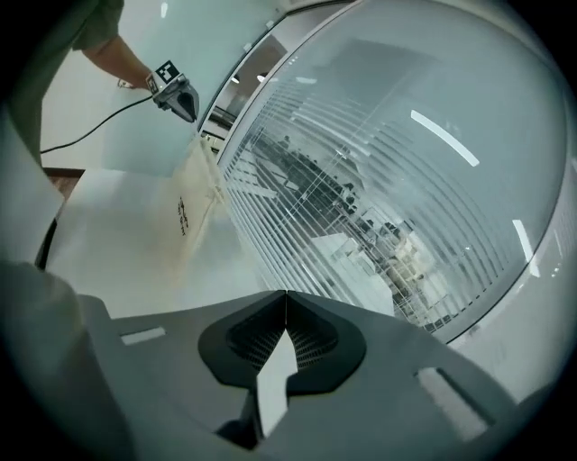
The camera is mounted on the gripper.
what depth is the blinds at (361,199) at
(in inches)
Its depth is about 11.6 in.
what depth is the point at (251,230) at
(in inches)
Its depth is about 20.2 in.
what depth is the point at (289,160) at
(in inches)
Its depth is about 16.7 in.
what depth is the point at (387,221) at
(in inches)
Its depth is about 10.1 in.
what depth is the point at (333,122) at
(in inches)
Its depth is about 12.9 in.
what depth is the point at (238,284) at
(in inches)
Its depth is about 15.5 in.
